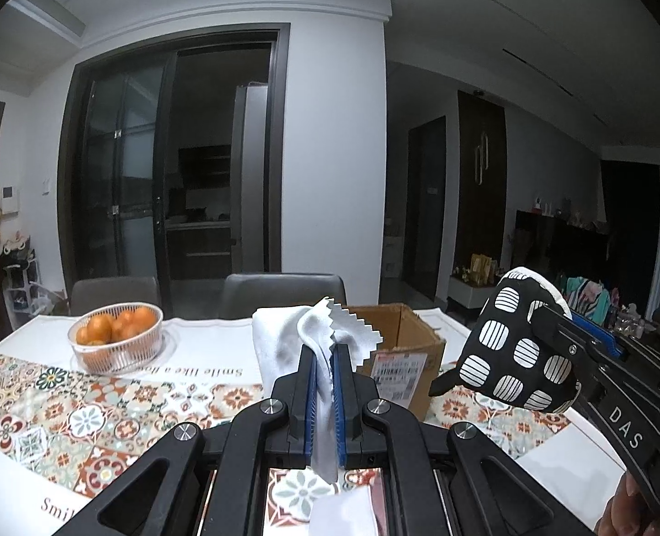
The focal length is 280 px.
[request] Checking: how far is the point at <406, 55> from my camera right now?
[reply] I'd say 1.84 m.
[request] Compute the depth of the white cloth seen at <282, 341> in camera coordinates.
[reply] Around 0.13 m.
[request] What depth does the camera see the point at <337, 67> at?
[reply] Around 1.35 m.
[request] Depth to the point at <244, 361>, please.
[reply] 0.55 m, roughly.
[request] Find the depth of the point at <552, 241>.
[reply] Roughly 2.64 m from the viewpoint.
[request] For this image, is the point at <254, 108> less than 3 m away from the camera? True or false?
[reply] true
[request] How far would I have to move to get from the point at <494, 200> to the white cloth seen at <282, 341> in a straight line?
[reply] My estimate is 3.07 m.
